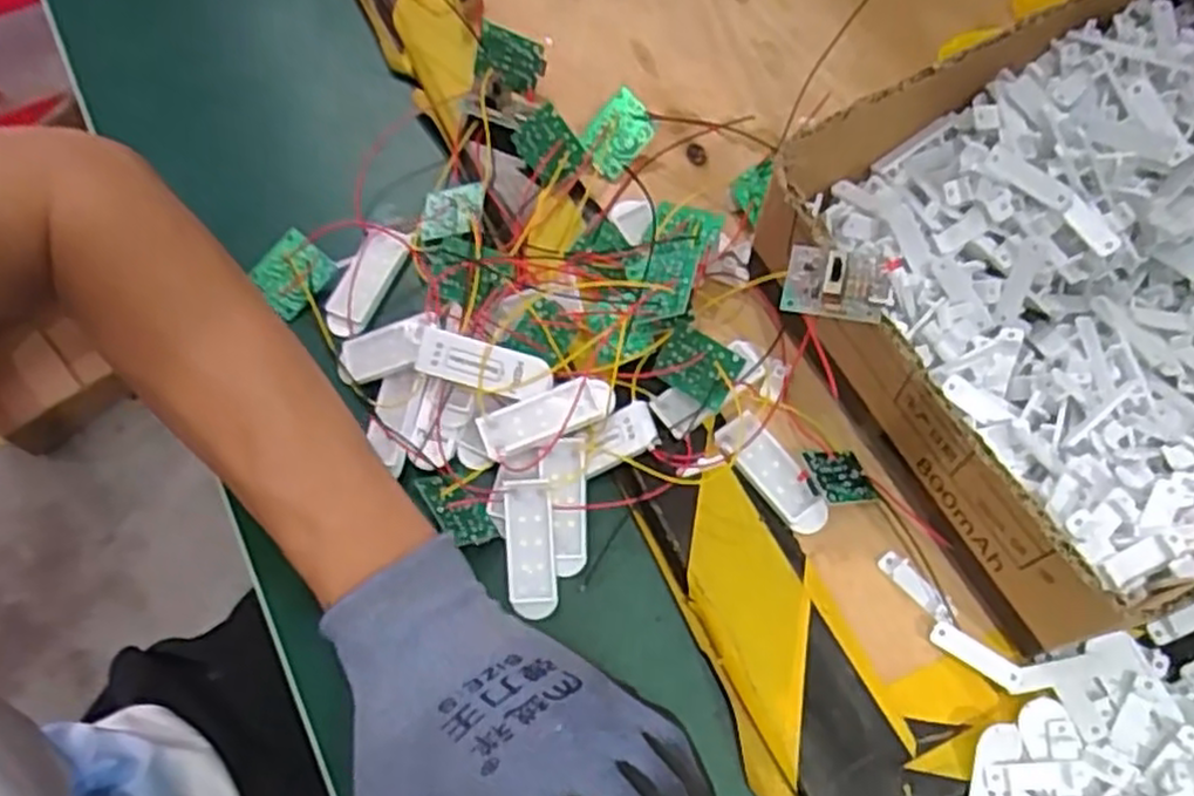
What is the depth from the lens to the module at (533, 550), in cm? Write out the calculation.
Opposite edges: (525, 480), (536, 621)
Real span across the line of sight ≈ 5.9 cm
Span in the image = √((536 - 525)² + (621 - 480)²) = 141 px
Focal length ≈ 850 px
Distance = focal length × real span / span in the image = 850 × 5.9 / 141 = 35.6 cm
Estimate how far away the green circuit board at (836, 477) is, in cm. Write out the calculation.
Opposite edges: (804, 451), (879, 495)
Real span across the line of sight ≈ 3.6 cm
Span in the image = √((879 - 804)² + (495 - 451)²) = 87 px
Distance = focal length × real span / span in the image = 850 × 3.6 / 87 = 35.2 cm
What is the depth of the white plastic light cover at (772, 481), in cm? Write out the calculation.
Opposite edges: (727, 422), (823, 528)
Real span across the line of sight ≈ 6.0 cm
Span in the image = √((823 - 727)² + (528 - 422)²) = 143 px
Distance = focal length × real span / span in the image = 850 × 6.0 / 143 = 35.7 cm
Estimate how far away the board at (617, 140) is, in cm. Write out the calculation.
Opposite edges: (644, 105), (590, 165)
Real span across the line of sight ≈ 3.8 cm
Span in the image = √((644 - 590)² + (165 - 105)²) = 81 px
Distance = focal length × real span / span in the image = 850 × 3.8 / 81 = 39.9 cm
